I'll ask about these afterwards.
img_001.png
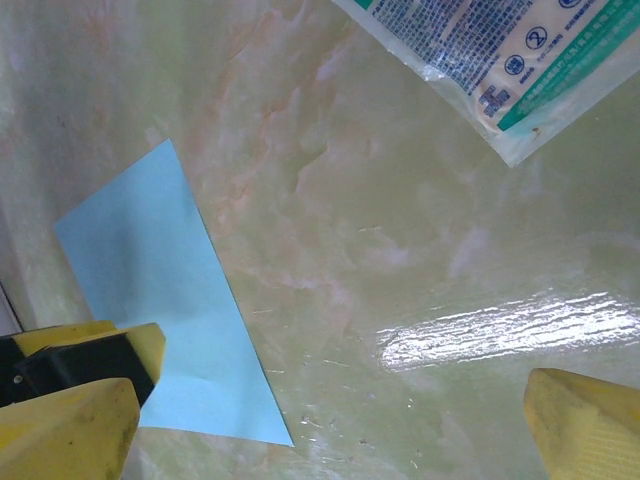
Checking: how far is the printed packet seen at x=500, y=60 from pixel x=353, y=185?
Approx. 7.0 cm.

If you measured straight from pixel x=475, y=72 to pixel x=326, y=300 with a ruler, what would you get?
Approx. 11.6 cm.

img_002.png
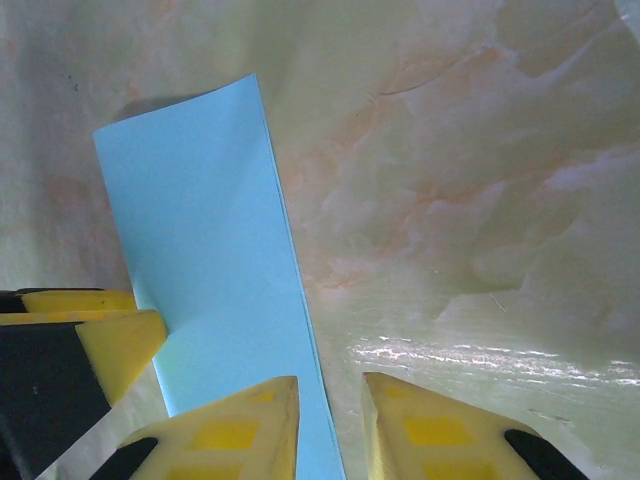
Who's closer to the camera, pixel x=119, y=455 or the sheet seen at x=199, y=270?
Pixel x=119, y=455.

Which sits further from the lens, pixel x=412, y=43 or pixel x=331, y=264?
Pixel x=331, y=264.

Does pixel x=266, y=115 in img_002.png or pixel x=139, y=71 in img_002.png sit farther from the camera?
Pixel x=139, y=71 in img_002.png.

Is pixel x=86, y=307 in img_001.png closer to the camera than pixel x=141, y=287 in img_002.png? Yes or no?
No.

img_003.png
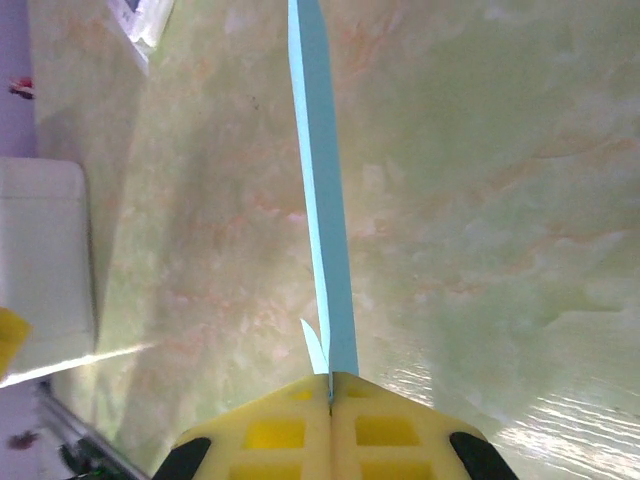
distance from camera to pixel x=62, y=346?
Approx. 44.0 cm.

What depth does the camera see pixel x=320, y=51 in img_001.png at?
Approx. 15.3 cm.

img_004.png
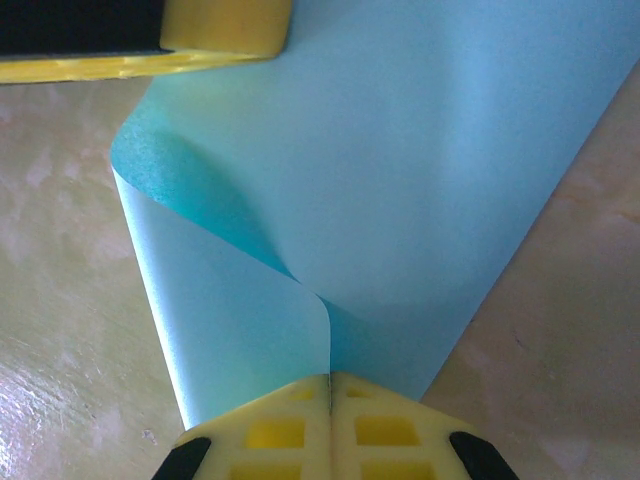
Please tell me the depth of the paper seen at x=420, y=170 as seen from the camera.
Approx. 8.3 cm.

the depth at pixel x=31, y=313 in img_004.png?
Approx. 13.2 cm.

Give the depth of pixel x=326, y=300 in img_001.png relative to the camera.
Approx. 18.9 cm.

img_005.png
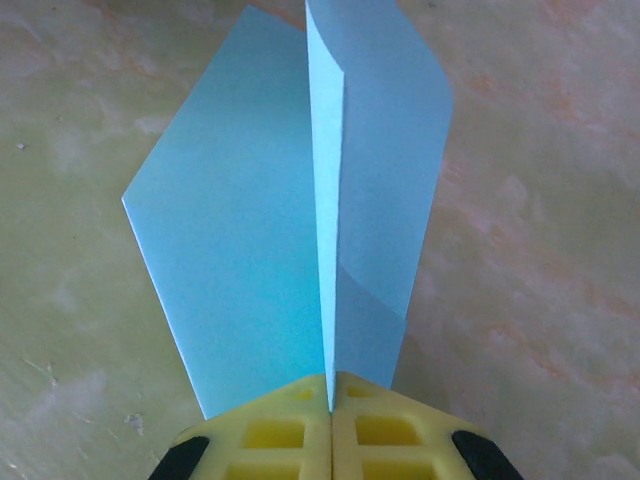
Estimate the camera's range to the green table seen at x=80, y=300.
Approx. 10.6 cm.

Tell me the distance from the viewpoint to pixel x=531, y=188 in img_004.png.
Approx. 7.7 cm.

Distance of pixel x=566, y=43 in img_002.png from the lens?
Approx. 8.6 cm.

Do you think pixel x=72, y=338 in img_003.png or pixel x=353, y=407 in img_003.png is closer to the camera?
Pixel x=353, y=407 in img_003.png.

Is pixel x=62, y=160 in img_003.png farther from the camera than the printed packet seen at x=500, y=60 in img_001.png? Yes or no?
Yes.

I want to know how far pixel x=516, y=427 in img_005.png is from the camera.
Approx. 13.3 cm.

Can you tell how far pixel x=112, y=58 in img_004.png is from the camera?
Approx. 5.8 cm.

